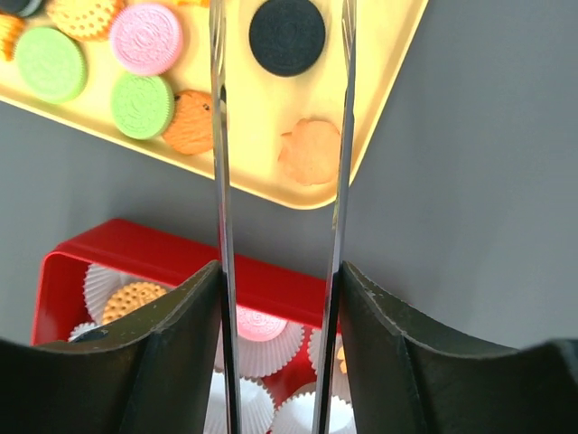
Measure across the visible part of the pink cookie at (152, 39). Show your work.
Actual span ~ 4.4 cm
Endpoints: (109, 39), (181, 39)
Span in the image = 181 - 109 = 72 px
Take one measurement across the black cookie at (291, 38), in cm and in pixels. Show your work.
Actual span ~ 4.4 cm
Endpoints: (249, 38), (324, 38)
Span in the image = 324 - 249 = 75 px
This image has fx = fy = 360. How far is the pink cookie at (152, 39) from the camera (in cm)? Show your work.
Depth = focal length * actual span / span in the image = 360 * 4.4 / 72 = 22.0 cm
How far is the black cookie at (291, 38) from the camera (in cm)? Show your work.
Depth = focal length * actual span / span in the image = 360 * 4.4 / 75 = 21.1 cm
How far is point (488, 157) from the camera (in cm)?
23.5
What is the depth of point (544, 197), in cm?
24.0
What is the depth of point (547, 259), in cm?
25.0
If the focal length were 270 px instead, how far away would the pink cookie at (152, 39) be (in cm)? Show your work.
Depth = focal length * actual span / span in the image = 270 * 4.4 / 72 = 16.5 cm
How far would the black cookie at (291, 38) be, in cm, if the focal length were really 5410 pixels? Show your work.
Depth = focal length * actual span / span in the image = 5410 * 4.4 / 75 = 317.4 cm
